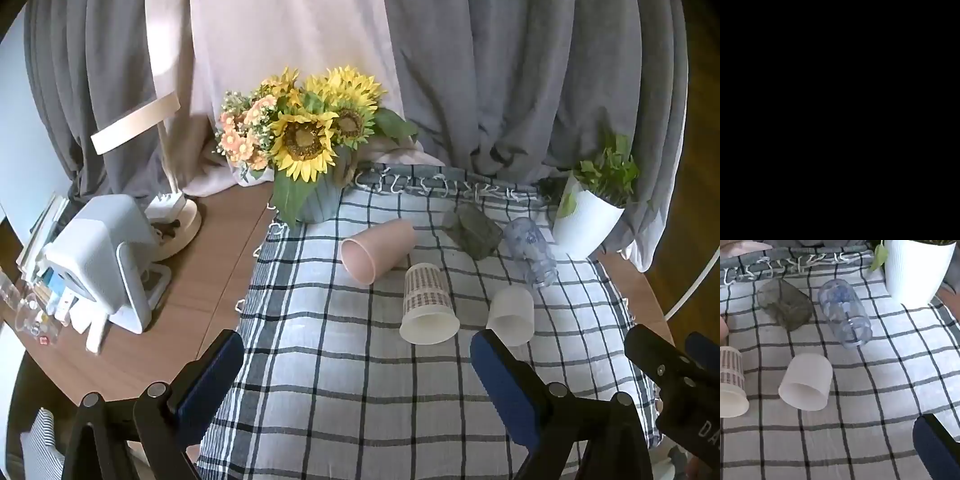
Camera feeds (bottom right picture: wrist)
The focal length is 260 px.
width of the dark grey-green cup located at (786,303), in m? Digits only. 0.078
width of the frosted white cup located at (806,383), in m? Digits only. 0.065
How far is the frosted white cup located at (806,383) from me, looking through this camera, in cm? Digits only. 32.6
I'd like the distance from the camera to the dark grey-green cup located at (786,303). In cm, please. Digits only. 46.7
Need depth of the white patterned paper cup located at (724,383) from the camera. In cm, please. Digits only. 33.6
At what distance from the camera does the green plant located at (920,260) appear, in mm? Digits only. 402
